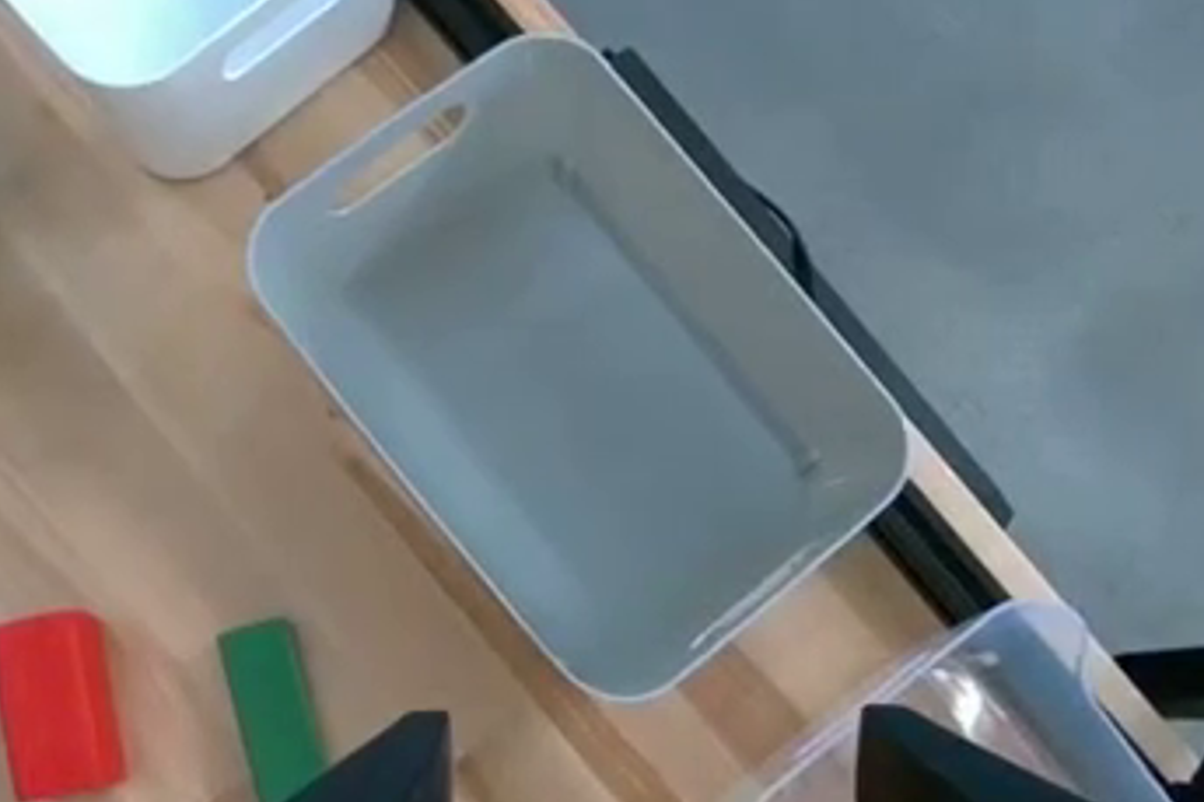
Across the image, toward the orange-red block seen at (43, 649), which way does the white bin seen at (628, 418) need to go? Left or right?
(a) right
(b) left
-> b
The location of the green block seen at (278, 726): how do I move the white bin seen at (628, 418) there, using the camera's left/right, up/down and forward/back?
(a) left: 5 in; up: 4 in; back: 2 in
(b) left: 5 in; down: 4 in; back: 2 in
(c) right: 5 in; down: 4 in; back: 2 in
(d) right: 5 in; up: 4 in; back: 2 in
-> b
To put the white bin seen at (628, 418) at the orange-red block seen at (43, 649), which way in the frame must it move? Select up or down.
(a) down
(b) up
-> a
